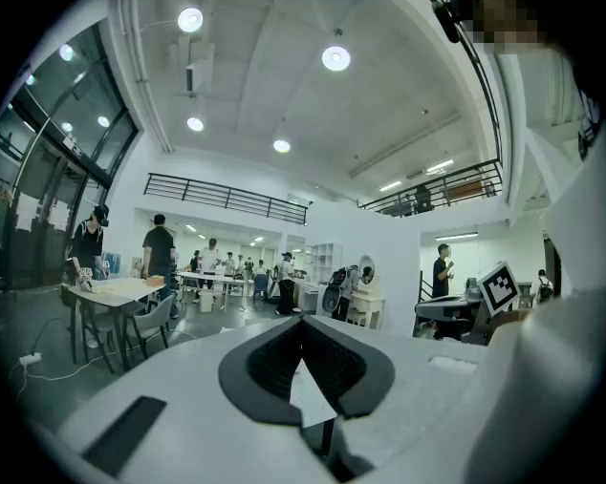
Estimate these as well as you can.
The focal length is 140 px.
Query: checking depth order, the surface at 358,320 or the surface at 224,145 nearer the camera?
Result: the surface at 358,320
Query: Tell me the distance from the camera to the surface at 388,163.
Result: 5.75 m
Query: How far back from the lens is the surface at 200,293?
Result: 2.60 m
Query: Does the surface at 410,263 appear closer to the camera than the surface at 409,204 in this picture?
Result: yes
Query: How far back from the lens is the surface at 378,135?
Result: 4.49 m
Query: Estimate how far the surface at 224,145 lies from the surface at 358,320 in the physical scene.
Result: 7.10 m
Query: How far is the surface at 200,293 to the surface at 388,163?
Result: 8.42 m
